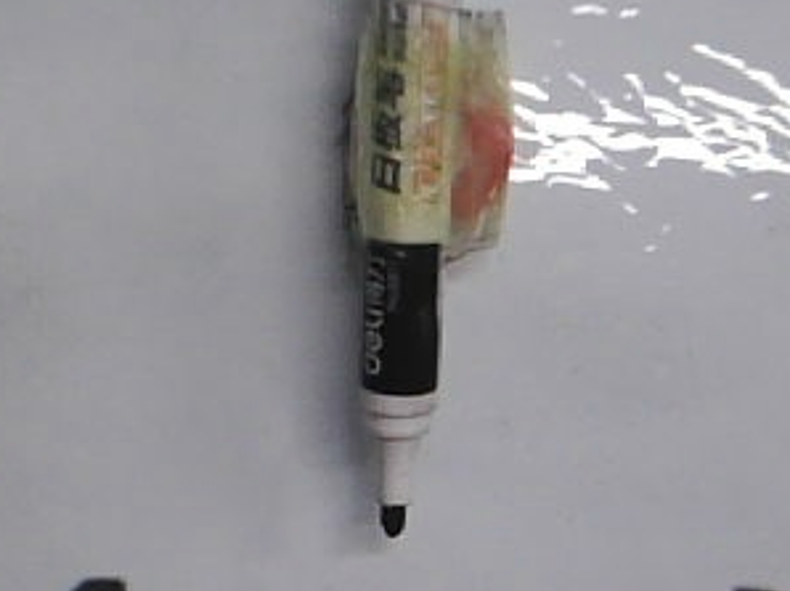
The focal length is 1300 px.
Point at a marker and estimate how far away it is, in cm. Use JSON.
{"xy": [406, 117], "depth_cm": 21.8}
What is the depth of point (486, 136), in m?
0.23
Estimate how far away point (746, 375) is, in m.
0.26
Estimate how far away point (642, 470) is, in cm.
25.8
